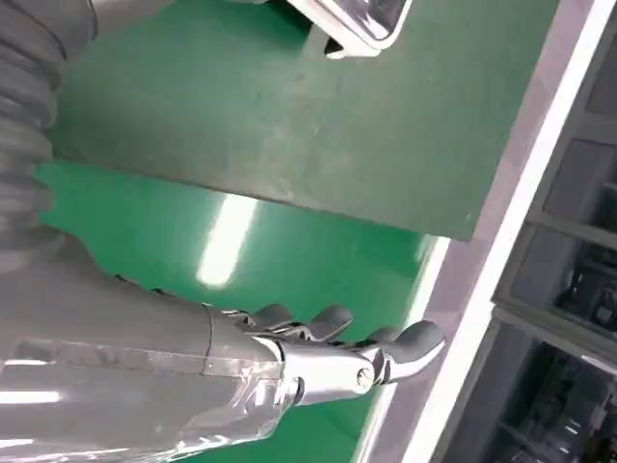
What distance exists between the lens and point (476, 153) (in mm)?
569

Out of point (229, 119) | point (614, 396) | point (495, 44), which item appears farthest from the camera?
point (614, 396)

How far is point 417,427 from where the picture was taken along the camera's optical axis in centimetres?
257.0

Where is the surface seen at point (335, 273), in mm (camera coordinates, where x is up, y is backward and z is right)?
(-55, -545, 37)

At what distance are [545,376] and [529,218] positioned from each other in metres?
0.971

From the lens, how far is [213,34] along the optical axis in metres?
0.278

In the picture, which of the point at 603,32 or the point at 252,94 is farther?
the point at 603,32

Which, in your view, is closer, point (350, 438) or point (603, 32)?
point (350, 438)

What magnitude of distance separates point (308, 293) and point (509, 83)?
39.8cm

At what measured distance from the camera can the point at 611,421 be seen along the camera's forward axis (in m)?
2.185

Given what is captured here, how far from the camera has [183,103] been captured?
0.281m

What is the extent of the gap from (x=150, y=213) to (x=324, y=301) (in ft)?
0.884

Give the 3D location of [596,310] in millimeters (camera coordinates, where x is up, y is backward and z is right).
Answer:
(-456, -2298, 1668)

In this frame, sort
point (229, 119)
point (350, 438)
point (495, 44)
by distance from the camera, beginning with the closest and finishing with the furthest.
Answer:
point (229, 119) → point (495, 44) → point (350, 438)

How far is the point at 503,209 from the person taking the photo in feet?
7.682

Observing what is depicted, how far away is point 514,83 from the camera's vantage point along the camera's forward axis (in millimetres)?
571

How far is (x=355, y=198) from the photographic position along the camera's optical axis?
43.2 centimetres

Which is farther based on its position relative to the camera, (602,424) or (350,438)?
(602,424)

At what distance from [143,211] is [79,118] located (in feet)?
0.373

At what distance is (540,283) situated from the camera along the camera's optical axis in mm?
2476

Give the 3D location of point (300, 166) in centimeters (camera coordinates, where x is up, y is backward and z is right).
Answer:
(5.7, -36.8, -0.7)

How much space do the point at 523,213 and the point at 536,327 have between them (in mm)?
668

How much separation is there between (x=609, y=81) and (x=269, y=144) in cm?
276.2
